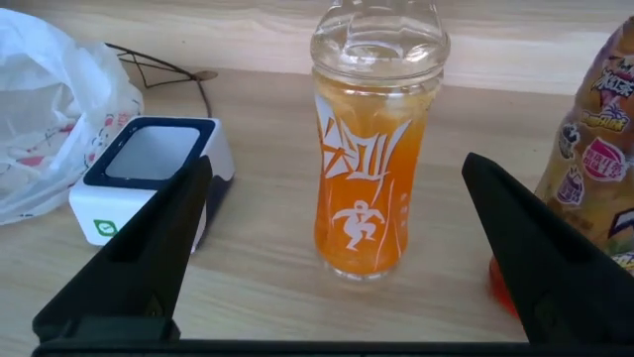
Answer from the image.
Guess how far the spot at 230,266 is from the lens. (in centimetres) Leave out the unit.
26.9

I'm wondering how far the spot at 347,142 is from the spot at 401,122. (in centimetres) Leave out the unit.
2.9

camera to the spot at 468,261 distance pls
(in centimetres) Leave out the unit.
26.8

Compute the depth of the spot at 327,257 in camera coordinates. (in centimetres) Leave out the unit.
24.0

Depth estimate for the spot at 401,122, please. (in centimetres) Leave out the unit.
15.8

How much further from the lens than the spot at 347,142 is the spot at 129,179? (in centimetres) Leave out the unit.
9.4

